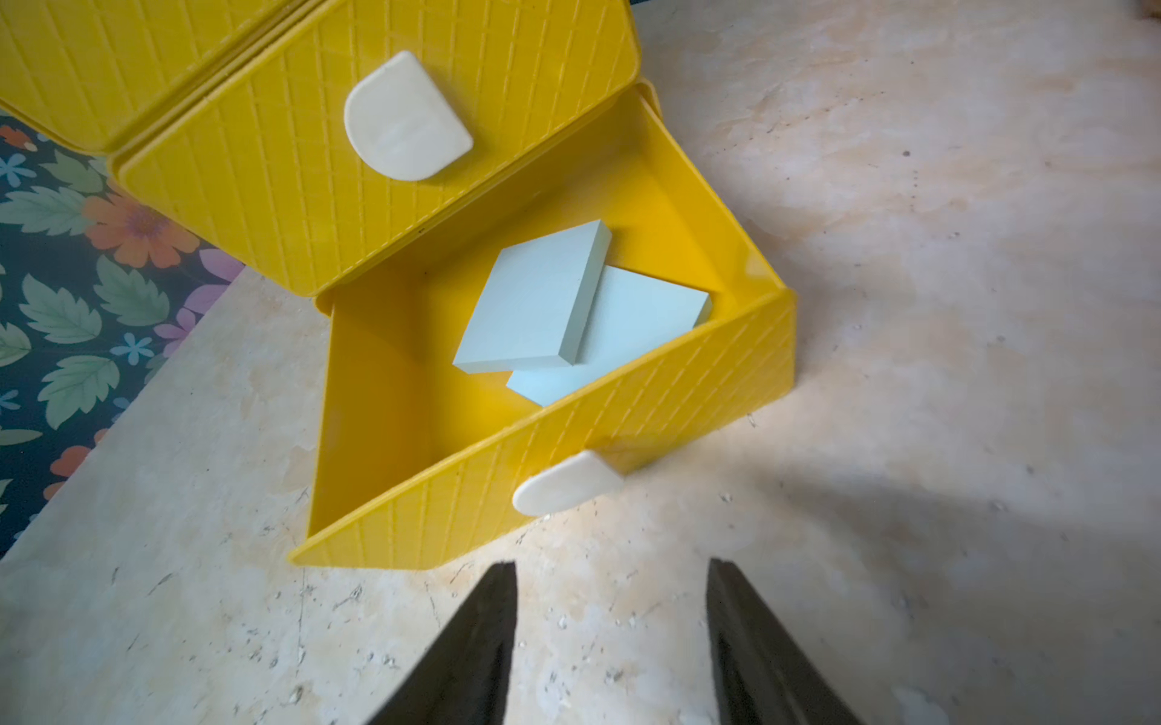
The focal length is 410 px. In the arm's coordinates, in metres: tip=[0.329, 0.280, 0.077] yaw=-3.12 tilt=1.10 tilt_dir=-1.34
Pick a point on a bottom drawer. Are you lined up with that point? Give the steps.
Bottom drawer: at (660, 408)
Spot straight below the gripper: (671, 606)
Error right in the image: about 0.012 m (measured in the arm's xy plane; from this camera angle, the point appears left of the landing spot)
Error up in the image: about 0.052 m
Image right, in the arm's axes = (cos(yaw), sin(yaw)) = (cos(-3.12), sin(-3.12)) = (-1.000, -0.022)
Image up, in the arm's axes = (-sin(yaw), cos(yaw)) = (0.022, -1.000)
Move = error right * image right + error up * image up = 0.012 * (-1.000, -0.022) + 0.052 * (0.022, -1.000) = (-0.011, -0.052) m
New position = tip + move = (0.329, 0.280) + (-0.011, -0.052) = (0.318, 0.228) m
Length of the move = sqrt((-0.011)^2 + (-0.052)^2) = 0.053 m
Lined up (within 0.02 m)? 0.053 >= 0.02, so no
